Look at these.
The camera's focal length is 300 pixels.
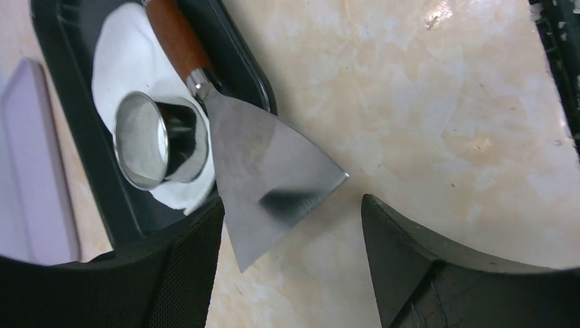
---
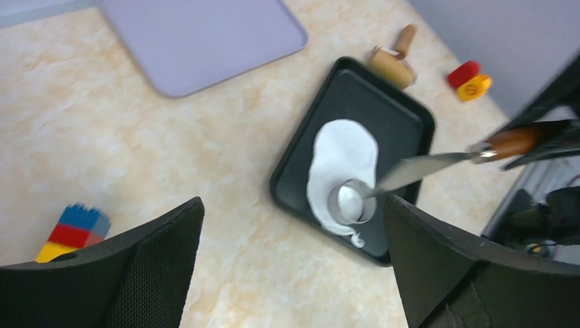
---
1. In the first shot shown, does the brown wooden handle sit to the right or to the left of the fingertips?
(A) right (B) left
B
